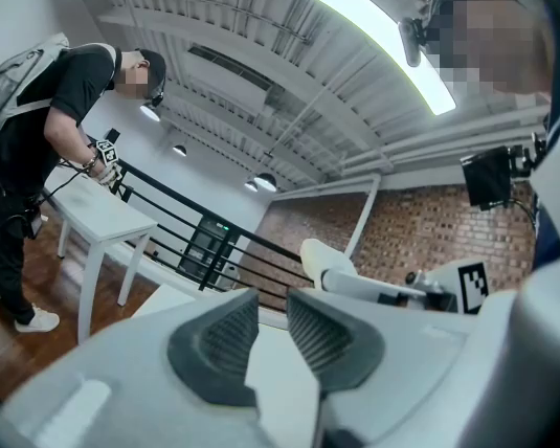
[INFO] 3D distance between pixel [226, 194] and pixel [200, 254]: 8.4ft
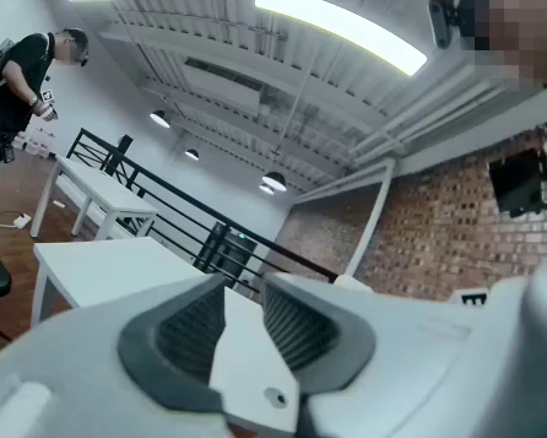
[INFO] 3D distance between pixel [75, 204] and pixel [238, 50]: 9.9ft
